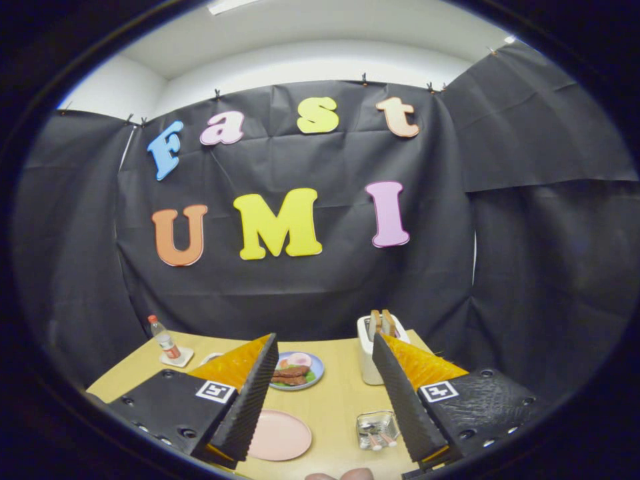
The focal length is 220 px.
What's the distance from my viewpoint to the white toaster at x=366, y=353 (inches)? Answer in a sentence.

The distance from the camera to the white toaster at x=366, y=353 is 17.1 in.

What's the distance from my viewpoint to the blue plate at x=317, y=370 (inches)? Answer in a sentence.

The distance from the camera to the blue plate at x=317, y=370 is 21.0 in.

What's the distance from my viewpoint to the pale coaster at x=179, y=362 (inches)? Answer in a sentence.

The distance from the camera to the pale coaster at x=179, y=362 is 19.4 in.

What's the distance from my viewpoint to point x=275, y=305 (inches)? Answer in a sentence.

The distance from the camera to point x=275, y=305 is 33.2 in.

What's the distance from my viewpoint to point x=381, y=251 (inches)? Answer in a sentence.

The distance from the camera to point x=381, y=251 is 33.3 in.

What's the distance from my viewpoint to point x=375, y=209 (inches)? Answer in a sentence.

The distance from the camera to point x=375, y=209 is 33.1 in.

